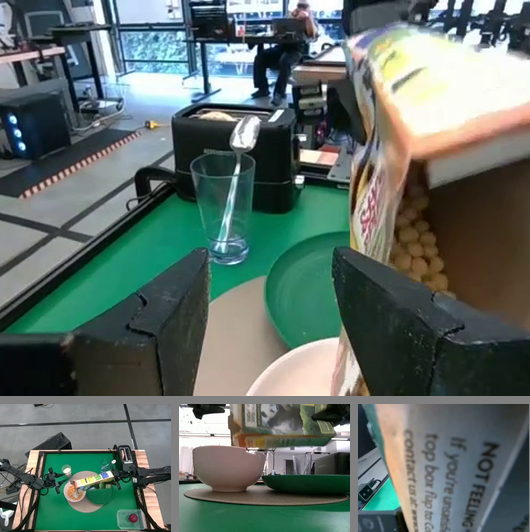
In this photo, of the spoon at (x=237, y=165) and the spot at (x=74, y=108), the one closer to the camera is the spoon at (x=237, y=165).
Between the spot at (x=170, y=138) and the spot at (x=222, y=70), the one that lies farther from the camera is the spot at (x=222, y=70).
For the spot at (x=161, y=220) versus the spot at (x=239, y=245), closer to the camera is the spot at (x=239, y=245).
